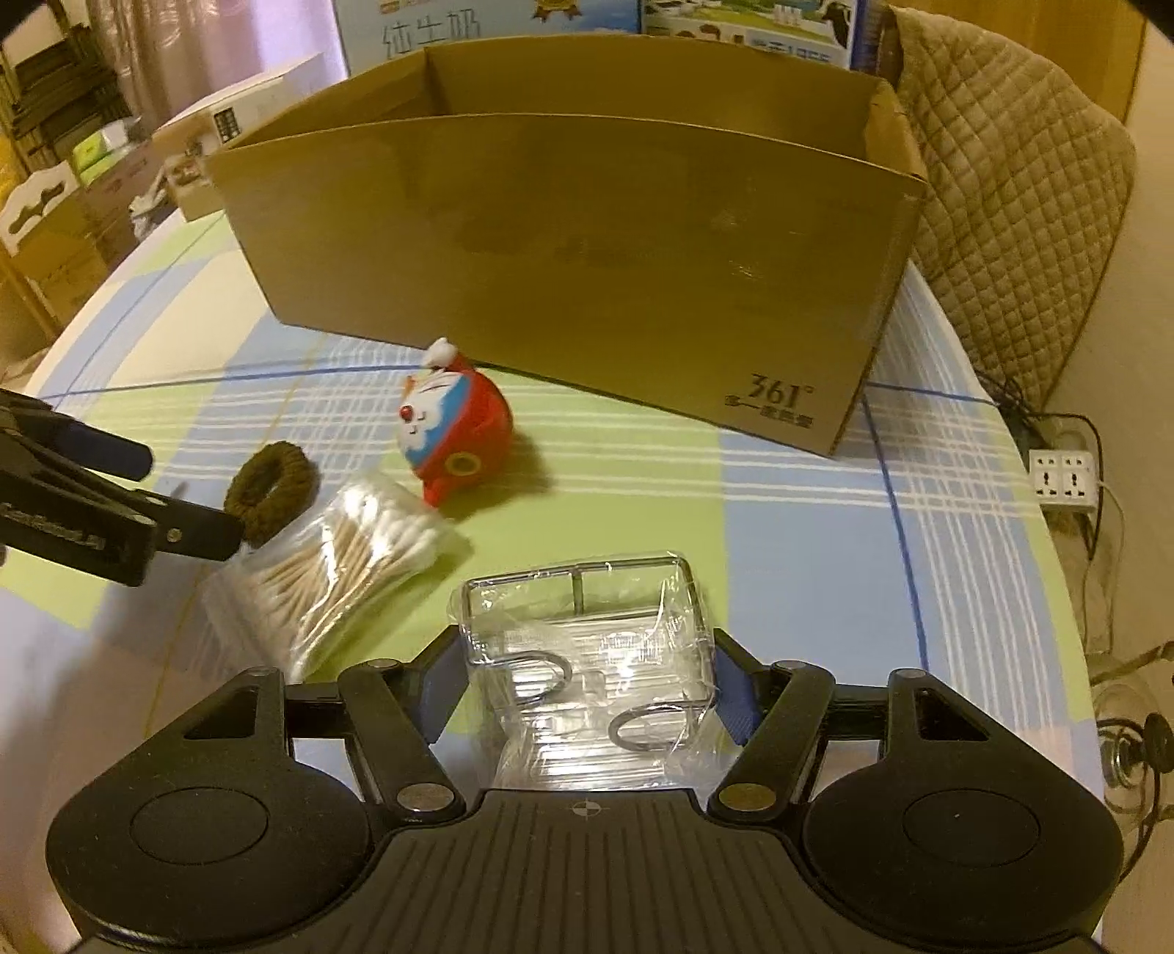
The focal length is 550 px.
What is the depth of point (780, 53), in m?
0.23
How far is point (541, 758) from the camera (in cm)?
13.3
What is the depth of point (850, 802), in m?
0.05
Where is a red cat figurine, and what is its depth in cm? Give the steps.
Position in the image: (456, 430)
Endpoints: (398, 444), (499, 390)
Apparent size = √((499 − 398)² + (444 − 390)²) = 115 px
Actual size ≈ 4.2 cm
Depth = focal length × actual size ÷ apparent size = 550 × 4.2 ÷ 115 = 20.1 cm
